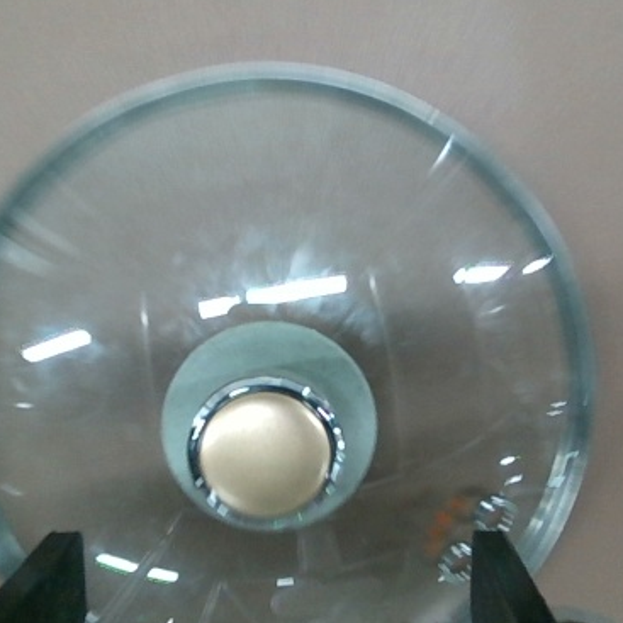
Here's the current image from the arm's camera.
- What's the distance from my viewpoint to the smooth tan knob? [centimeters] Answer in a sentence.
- Its depth is about 19 centimeters.
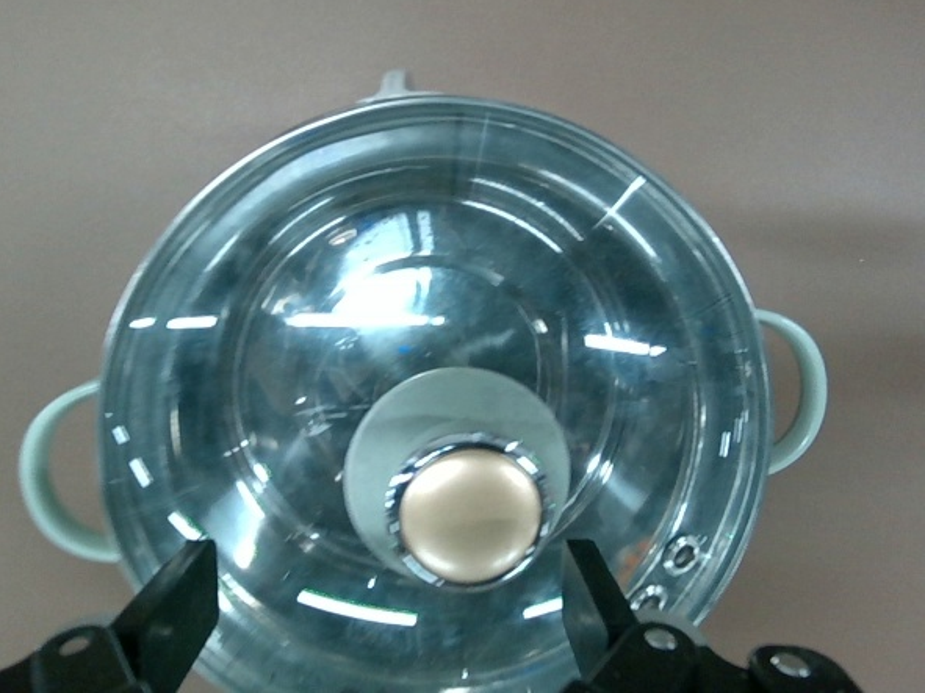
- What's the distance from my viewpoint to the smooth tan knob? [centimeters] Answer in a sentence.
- Its depth is about 16 centimeters.
